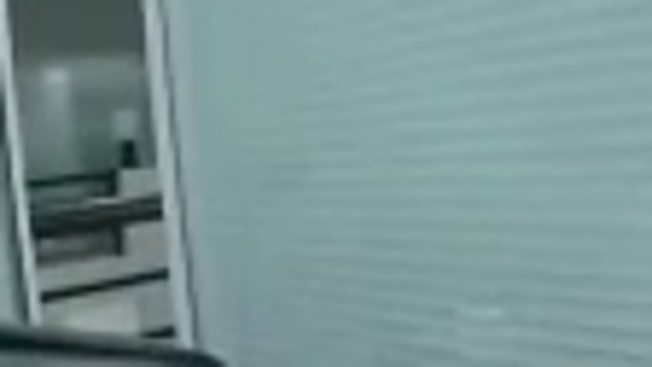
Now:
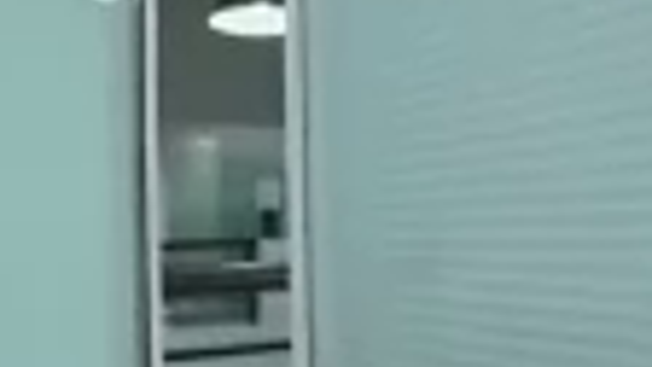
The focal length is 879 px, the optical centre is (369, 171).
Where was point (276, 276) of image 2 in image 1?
[142, 206]
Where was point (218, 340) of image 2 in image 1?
[86, 277]
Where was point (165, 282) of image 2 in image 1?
[32, 217]
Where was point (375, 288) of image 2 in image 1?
[241, 205]
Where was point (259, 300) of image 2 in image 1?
[124, 233]
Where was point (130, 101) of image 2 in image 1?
out of view
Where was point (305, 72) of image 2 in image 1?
out of view
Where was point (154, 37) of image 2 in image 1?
out of view
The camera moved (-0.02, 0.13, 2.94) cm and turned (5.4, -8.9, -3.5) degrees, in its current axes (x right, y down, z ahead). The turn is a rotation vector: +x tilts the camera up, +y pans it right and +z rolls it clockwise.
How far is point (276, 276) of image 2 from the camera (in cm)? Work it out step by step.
Match in image 1: (142, 206)
Lens distortion: small
Corrected for the turn = (142, 206) rotated by (-5.4, 8.9, 3.5) degrees = (278, 278)
Shift in x = 278 - 276 = 2 px, too small to triangulate
Depth by eye ≈ 229.0 cm
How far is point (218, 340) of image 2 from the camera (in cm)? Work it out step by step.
Match in image 1: (86, 277)
Lens distortion: too large to triangulate
Depth by eye ≈ 224.3 cm
